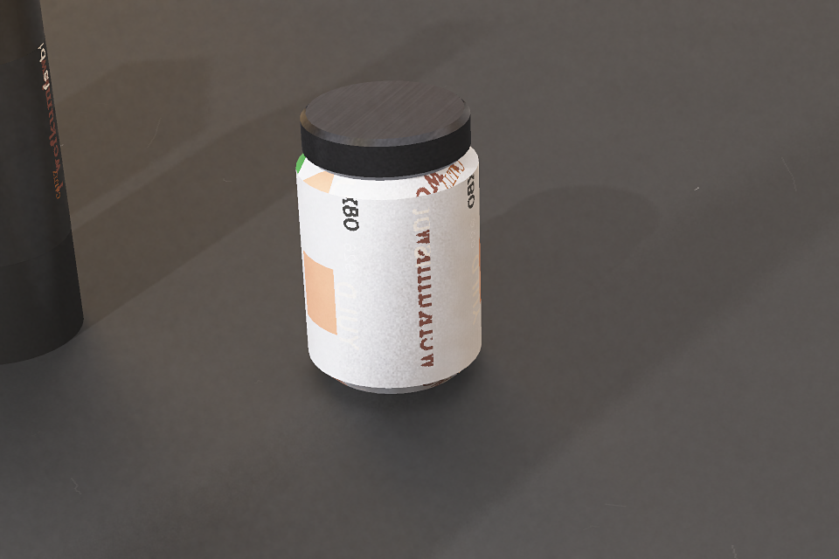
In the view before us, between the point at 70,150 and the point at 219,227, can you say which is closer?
the point at 219,227

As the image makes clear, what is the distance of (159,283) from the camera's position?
681 mm

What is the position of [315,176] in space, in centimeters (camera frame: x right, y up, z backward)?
(-3.5, 3.5, -57.0)

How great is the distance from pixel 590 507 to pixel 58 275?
0.22 m

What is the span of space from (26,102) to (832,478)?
0.999ft

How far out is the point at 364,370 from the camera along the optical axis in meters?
0.59

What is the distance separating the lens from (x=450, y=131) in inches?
22.05

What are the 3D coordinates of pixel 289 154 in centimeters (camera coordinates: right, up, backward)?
(-6.2, 6.0, -79.8)

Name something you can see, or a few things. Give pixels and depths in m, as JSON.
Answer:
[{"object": "jar", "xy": [390, 235], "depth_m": 0.563}]

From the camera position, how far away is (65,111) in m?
0.86

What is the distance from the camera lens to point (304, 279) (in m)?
0.60

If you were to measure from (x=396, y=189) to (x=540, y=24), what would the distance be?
1.391 feet

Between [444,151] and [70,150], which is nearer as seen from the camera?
[444,151]

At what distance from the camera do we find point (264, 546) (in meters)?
0.52

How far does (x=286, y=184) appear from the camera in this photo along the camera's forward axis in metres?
0.77

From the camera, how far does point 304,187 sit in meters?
0.57

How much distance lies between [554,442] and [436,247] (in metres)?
0.08

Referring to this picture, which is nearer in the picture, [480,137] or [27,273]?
[27,273]
